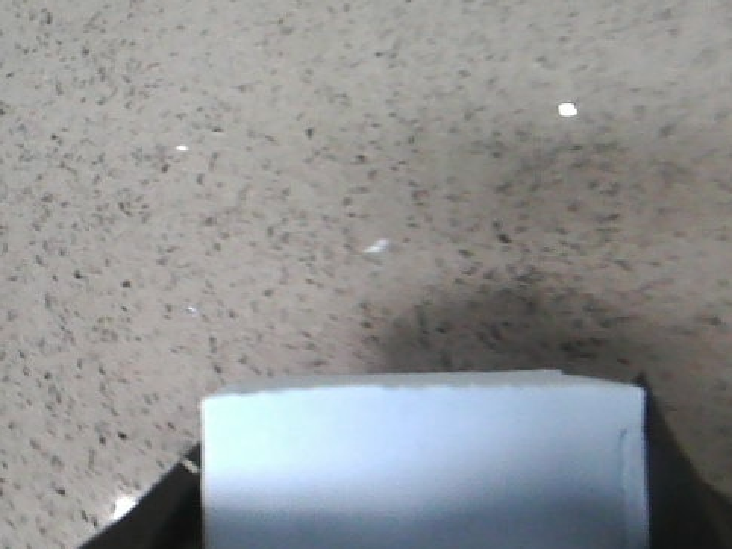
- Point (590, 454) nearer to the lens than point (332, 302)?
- Yes
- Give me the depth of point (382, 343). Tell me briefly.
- Point (382, 343) sits 7.8 inches from the camera.
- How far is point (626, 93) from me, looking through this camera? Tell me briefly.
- Point (626, 93) appears at a camera distance of 7.9 inches.
